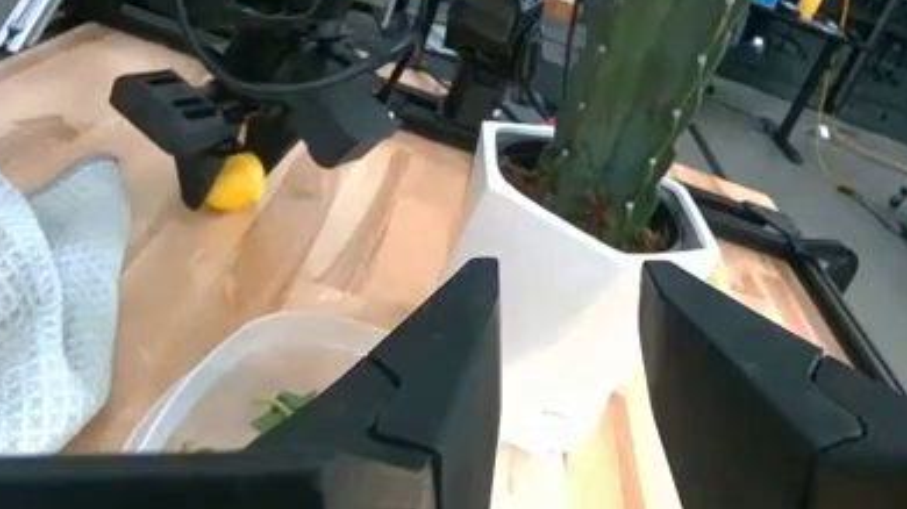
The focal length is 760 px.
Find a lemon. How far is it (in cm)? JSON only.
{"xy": [236, 182], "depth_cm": 48.7}
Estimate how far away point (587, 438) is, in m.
0.437
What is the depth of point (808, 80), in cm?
480.2
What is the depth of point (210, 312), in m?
0.418
